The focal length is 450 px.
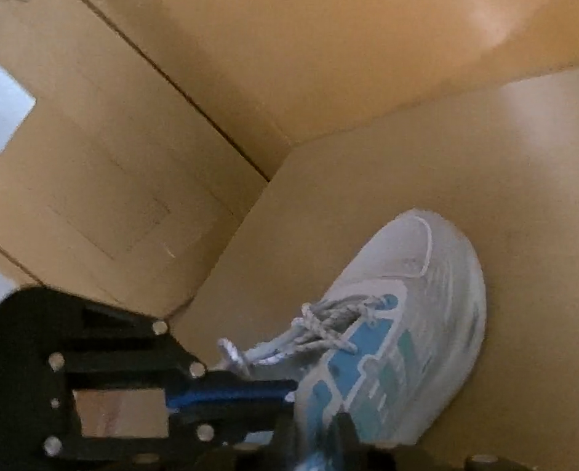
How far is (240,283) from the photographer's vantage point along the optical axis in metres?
0.497

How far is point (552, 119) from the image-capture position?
0.334 meters

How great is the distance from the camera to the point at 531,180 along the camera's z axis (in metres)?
0.307

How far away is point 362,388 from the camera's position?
15.6 cm

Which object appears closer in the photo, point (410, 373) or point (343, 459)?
point (343, 459)

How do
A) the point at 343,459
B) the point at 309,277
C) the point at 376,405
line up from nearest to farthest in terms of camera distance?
the point at 343,459 < the point at 376,405 < the point at 309,277

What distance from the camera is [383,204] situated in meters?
0.411

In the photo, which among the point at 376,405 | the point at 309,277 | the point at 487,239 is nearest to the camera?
the point at 376,405

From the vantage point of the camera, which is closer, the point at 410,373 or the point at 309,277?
the point at 410,373

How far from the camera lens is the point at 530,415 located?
0.195 metres

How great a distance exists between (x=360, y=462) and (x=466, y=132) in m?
0.375

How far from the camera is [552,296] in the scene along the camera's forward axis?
0.232 meters

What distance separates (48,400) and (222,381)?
0.075m

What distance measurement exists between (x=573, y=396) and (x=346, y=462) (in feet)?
0.516

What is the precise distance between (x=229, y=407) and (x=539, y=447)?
0.145 metres

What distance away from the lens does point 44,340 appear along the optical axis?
0.178 metres

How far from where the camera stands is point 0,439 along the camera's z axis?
0.470 ft

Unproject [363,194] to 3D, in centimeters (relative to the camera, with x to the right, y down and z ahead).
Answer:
(7.0, -4.1, 44.7)

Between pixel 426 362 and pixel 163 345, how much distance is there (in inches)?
4.41

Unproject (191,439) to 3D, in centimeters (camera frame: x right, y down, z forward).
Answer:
(-4.0, 8.0, 17.0)

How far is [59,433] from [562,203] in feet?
1.017

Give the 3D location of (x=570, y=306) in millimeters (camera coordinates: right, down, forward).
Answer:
(153, 34, 220)
